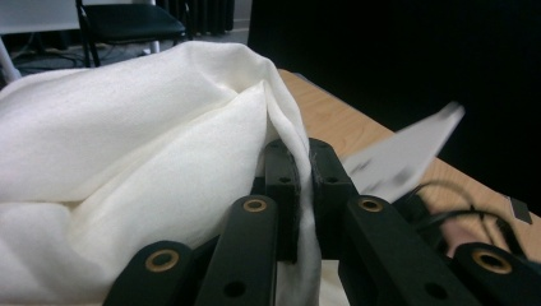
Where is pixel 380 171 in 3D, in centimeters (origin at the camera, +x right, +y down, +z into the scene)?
(7.5, 1.3, 18.6)

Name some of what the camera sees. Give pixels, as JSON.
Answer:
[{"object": "white cloth", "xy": [129, 145]}]

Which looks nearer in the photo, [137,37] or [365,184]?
[365,184]

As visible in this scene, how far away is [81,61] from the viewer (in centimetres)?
166.1

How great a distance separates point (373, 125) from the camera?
513 mm

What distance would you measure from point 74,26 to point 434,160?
70.70 inches

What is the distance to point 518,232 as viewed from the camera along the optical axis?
1.189 feet

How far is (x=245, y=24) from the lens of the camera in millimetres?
2678

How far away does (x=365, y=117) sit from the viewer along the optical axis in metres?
0.530

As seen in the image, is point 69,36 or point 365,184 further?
point 69,36

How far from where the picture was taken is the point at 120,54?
1.817 meters

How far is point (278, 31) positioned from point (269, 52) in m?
0.130

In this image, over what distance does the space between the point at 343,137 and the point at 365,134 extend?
0.048m

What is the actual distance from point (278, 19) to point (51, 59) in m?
1.371

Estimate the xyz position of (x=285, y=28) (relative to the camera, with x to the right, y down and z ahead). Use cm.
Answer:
(7.9, -61.4, 136.4)

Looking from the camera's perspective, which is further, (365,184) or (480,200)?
(480,200)

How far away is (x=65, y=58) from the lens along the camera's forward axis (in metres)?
1.660

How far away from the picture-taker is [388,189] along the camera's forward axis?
16.8cm
